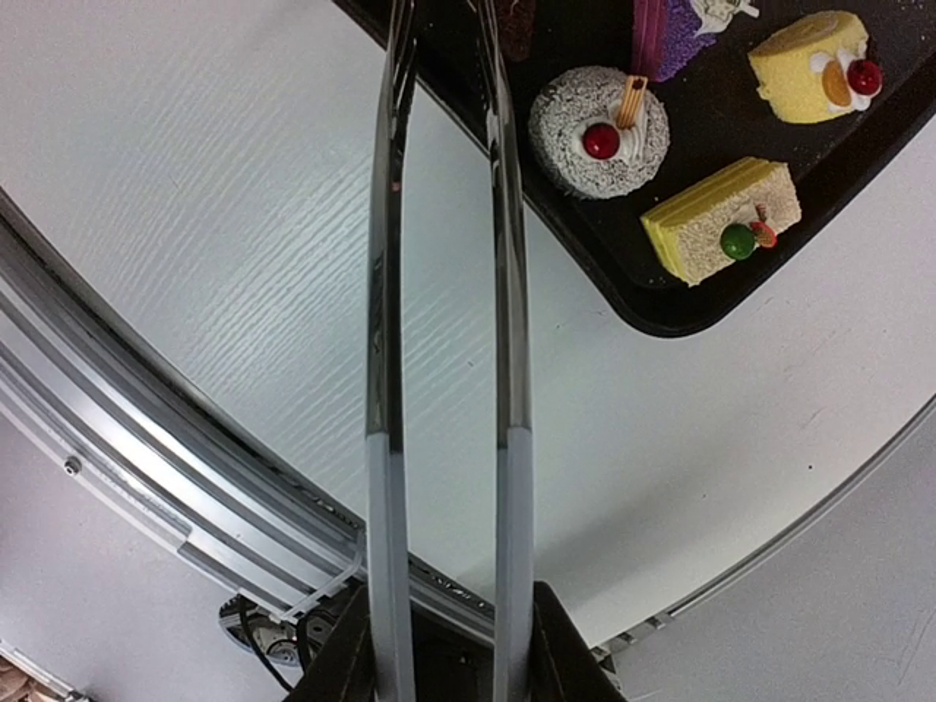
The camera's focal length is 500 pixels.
If something were placed exactly halfway between the metal rail at pixel (133, 440) and the yellow slice at pixel (720, 220), would it appear to the left of the metal rail at pixel (133, 440)?
a. no
b. yes
a
Suppose someone stood far beyond both objects, looking straight back toward the camera. Which would be nearer to them, the metal rail at pixel (133, 440) or the grey cherry cake at pixel (600, 135)?
a. the metal rail
b. the grey cherry cake
a
For which would a laser rangefinder at the camera measure a longer light flight time: the metal rail at pixel (133, 440) or the yellow roll at pixel (808, 66)?
a. the metal rail
b. the yellow roll
a
If a robot wrongly reported which side of the yellow roll at pixel (808, 66) the grey cherry cake at pixel (600, 135) is on, what did it report, right or left?
a. right
b. left
a
Panning a tight window horizontally from the yellow slice at pixel (720, 220) toward the metal rail at pixel (133, 440): is that a pan to the left or right?
a. left
b. right
a
Viewing this photo on a small screen that starts at the top and scrolls down, which of the yellow roll at pixel (808, 66) or the metal rail at pixel (133, 440) comes into view last?
a. the metal rail
b. the yellow roll
a
